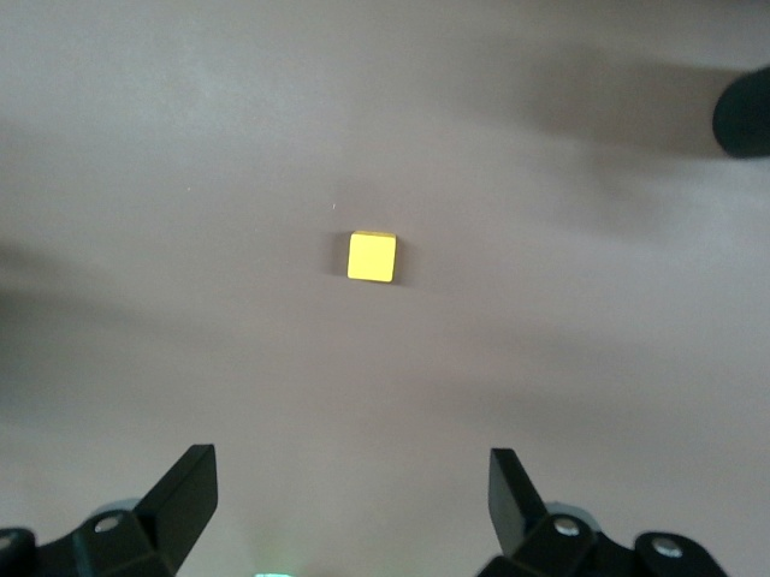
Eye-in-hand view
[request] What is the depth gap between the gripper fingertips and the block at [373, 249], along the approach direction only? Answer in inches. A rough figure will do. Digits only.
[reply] 14
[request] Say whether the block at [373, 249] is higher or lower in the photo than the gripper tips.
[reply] higher
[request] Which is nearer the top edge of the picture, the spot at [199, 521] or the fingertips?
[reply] the fingertips
